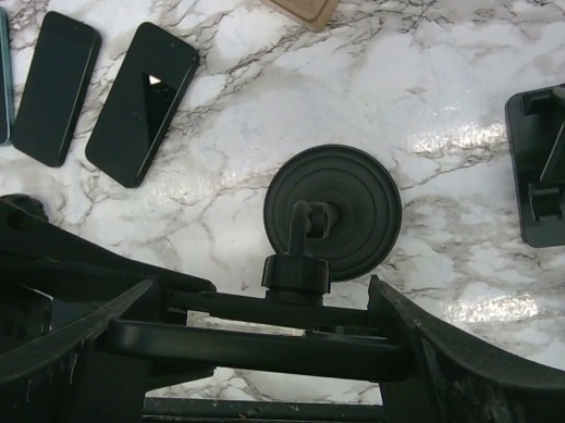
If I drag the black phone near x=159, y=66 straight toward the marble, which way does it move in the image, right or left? right
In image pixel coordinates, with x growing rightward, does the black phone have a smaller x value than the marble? yes
